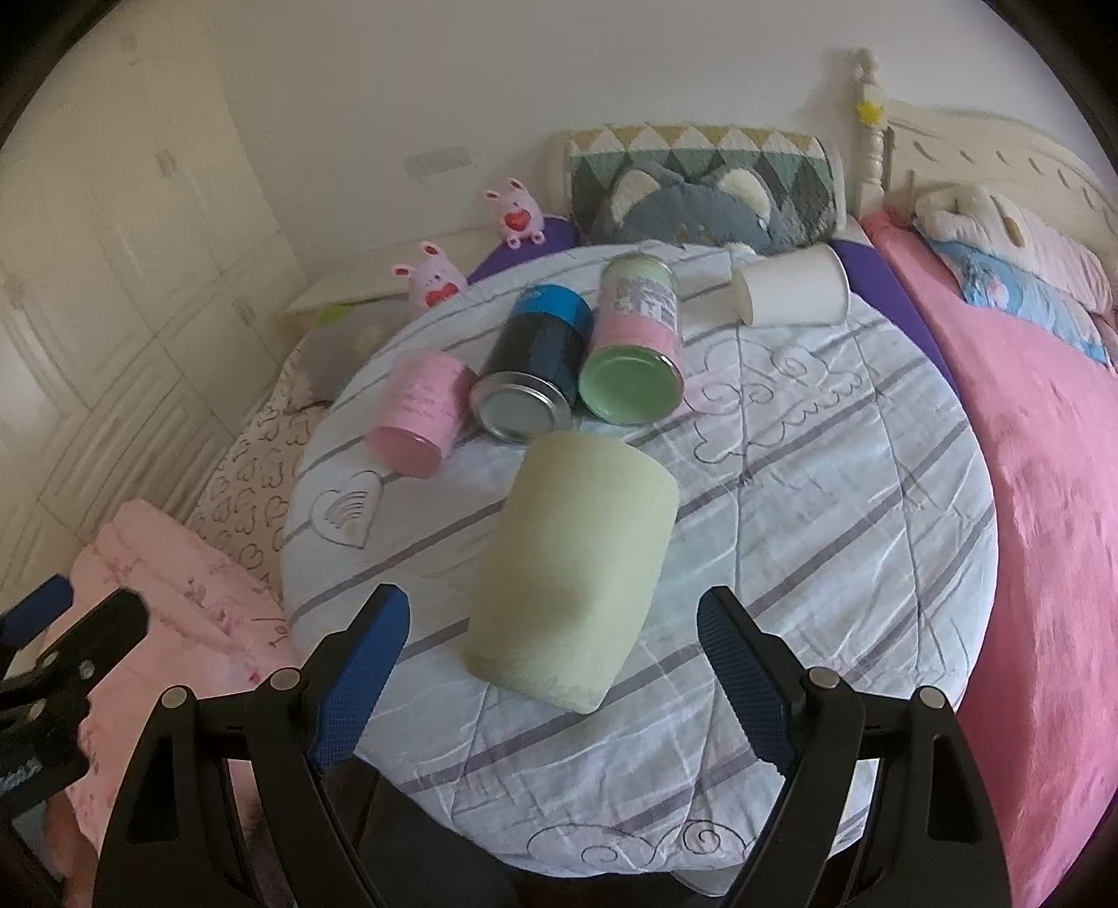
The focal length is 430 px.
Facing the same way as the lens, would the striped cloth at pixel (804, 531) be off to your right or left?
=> right
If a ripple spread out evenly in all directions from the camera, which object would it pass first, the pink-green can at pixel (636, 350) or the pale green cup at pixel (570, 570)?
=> the pale green cup
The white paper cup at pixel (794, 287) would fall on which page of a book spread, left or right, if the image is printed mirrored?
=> left
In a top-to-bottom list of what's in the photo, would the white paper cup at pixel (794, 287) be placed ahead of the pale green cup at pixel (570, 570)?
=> yes
